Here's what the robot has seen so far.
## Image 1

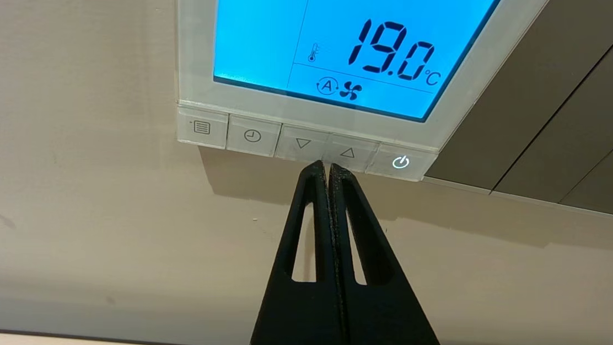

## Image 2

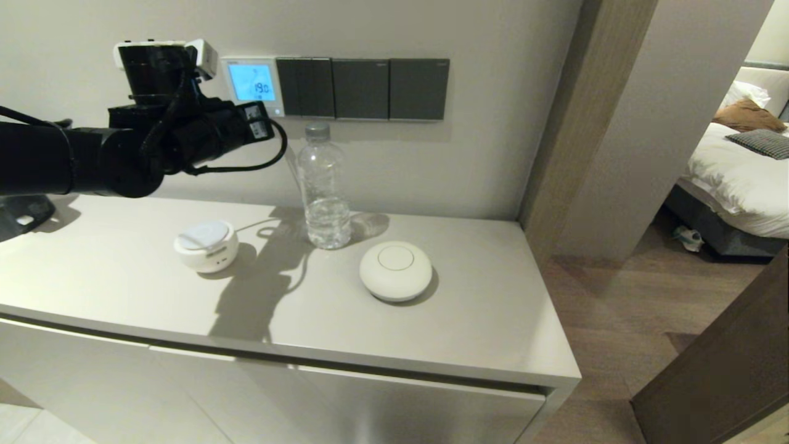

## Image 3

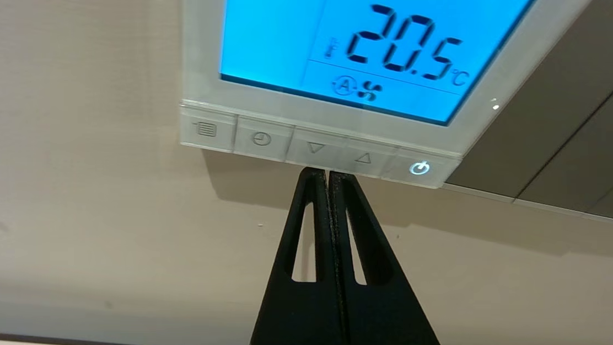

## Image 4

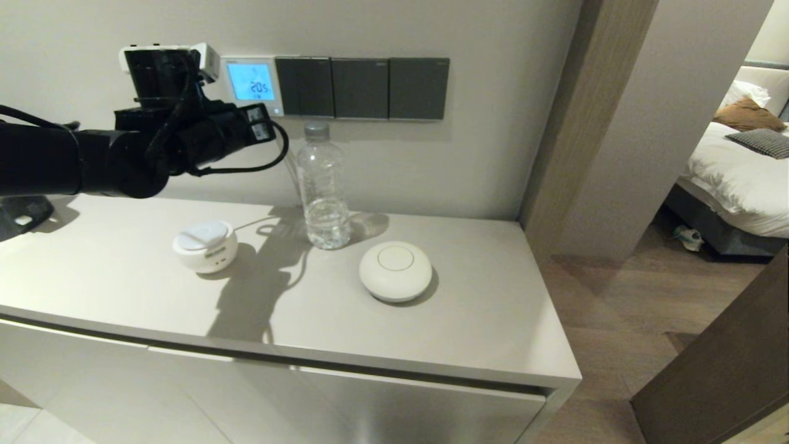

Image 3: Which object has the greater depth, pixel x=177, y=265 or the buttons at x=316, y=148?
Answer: pixel x=177, y=265
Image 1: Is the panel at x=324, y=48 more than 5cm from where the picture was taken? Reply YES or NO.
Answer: YES
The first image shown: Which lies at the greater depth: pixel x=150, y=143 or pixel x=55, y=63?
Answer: pixel x=150, y=143
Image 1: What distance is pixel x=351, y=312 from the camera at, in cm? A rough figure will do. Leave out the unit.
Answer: 7
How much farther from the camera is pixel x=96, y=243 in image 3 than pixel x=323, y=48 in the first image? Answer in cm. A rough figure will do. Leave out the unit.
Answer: 8
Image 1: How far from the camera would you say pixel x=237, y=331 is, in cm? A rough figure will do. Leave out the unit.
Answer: 26
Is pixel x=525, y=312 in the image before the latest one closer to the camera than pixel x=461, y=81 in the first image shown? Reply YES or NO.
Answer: NO
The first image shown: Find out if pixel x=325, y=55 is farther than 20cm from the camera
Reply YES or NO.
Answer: NO
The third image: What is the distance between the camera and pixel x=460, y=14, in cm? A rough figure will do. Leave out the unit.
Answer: 8
